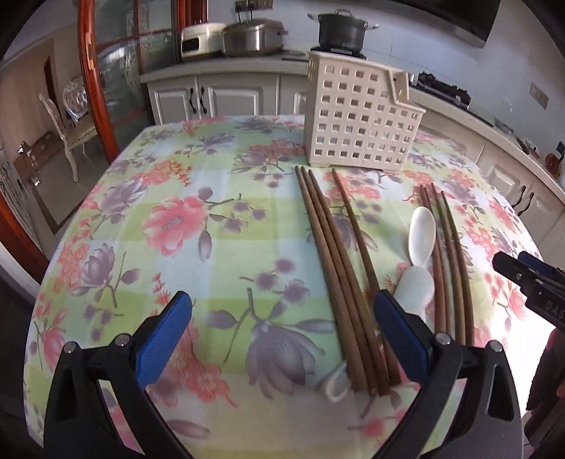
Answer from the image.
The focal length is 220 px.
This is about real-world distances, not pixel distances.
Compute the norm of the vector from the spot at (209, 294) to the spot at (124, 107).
137 centimeters
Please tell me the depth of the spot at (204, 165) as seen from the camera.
28 centimeters
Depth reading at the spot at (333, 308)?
16 centimeters
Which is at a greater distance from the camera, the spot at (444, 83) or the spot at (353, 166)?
the spot at (444, 83)
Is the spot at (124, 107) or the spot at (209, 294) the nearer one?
the spot at (209, 294)
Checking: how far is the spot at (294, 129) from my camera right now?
37 centimeters
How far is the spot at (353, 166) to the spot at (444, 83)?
78 centimeters
